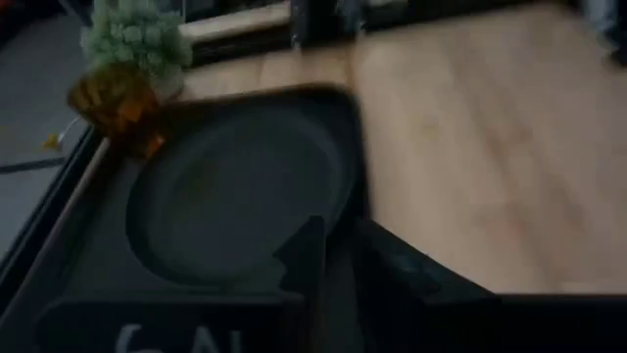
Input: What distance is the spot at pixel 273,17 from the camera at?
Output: About 58.5 cm
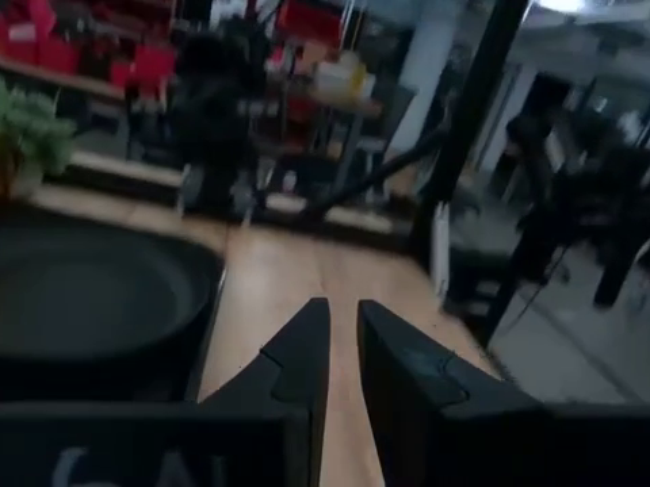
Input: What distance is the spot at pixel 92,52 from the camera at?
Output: About 211.2 cm
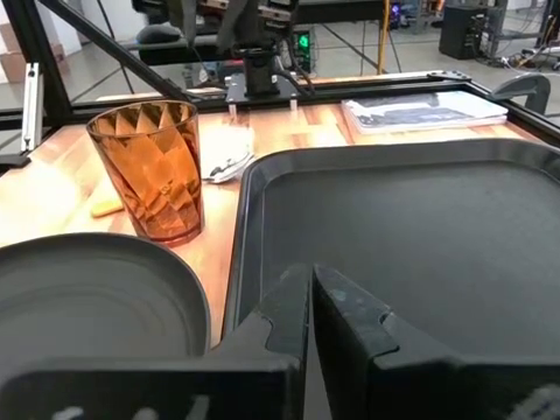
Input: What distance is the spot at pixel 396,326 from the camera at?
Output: About 6.8 cm
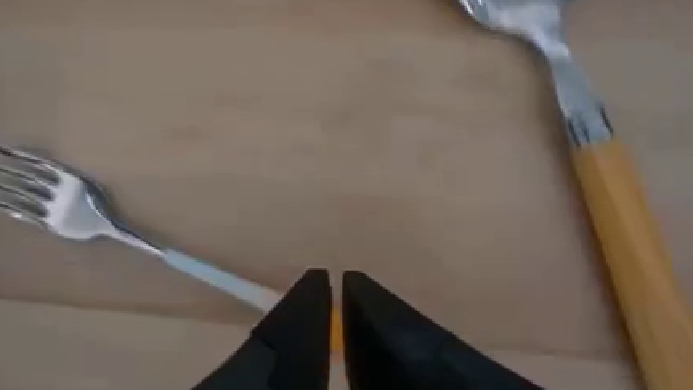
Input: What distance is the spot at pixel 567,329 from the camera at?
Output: About 17.6 cm
